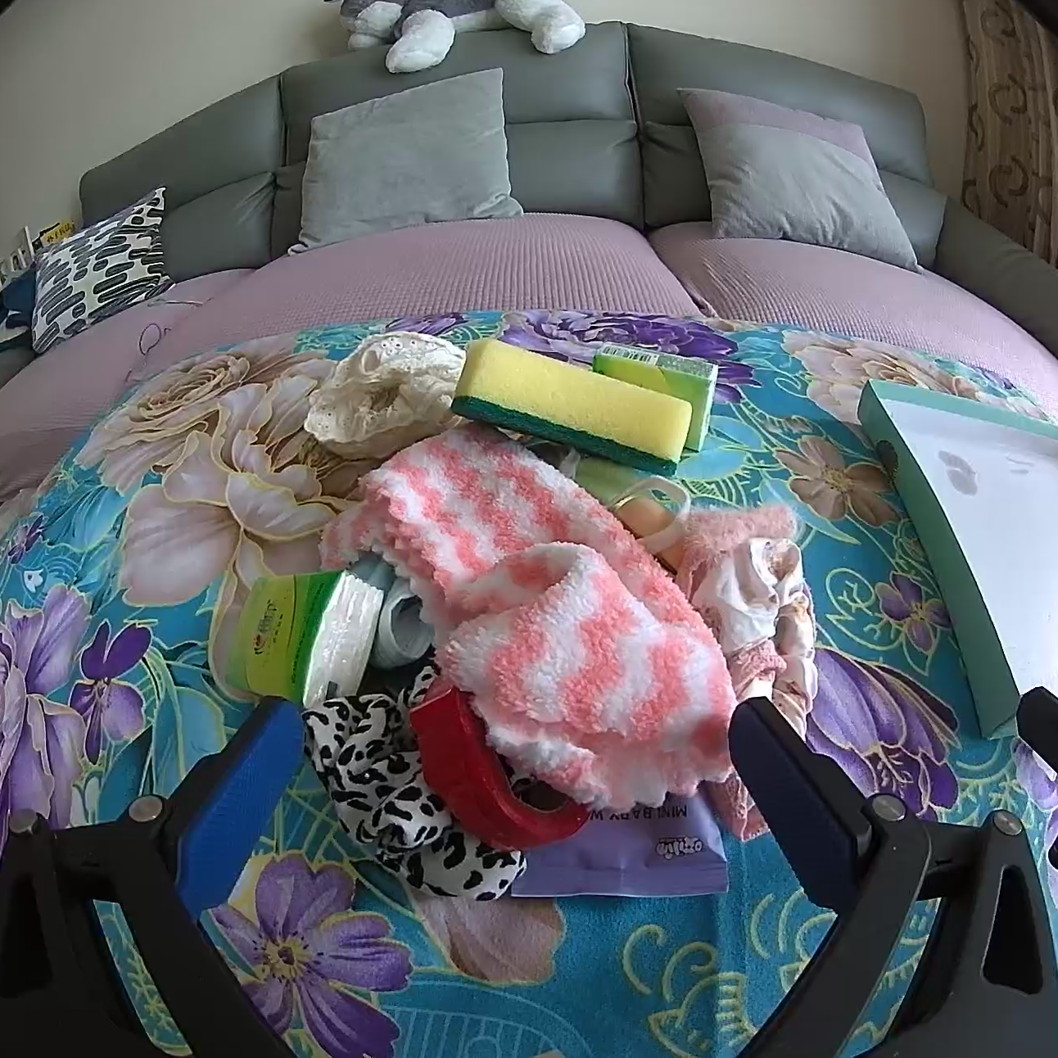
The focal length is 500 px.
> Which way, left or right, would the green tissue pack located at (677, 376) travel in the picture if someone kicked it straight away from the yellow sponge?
Right
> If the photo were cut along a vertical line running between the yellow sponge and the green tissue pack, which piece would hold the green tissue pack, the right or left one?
Right
